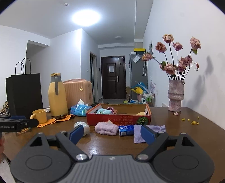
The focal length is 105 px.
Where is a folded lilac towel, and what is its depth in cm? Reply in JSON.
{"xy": [106, 129], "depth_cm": 44.1}
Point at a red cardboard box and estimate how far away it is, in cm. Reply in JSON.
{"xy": [119, 119], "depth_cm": 49.5}
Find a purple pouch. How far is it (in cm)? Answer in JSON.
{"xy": [137, 135], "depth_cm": 38.7}
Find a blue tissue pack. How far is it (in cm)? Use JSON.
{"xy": [126, 130], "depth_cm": 42.5}
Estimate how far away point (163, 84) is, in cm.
156.6
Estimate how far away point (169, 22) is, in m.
0.903
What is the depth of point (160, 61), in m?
1.640
